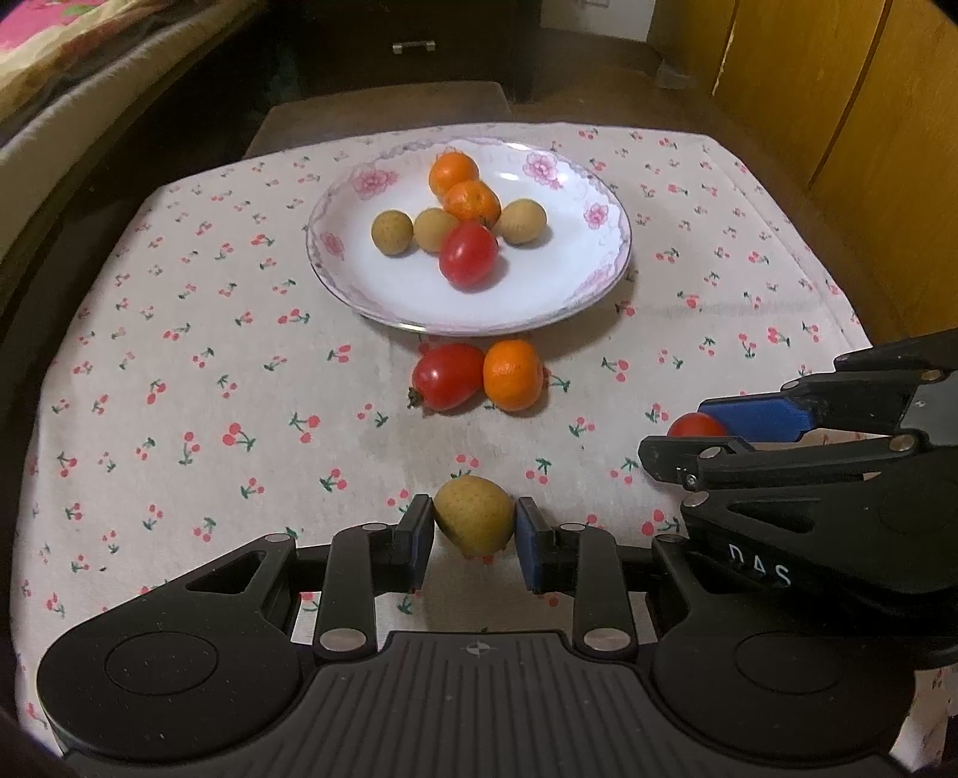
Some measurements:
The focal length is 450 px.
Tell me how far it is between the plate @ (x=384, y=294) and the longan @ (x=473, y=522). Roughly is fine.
14 cm
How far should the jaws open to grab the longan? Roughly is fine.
3 cm
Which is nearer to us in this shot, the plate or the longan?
the longan
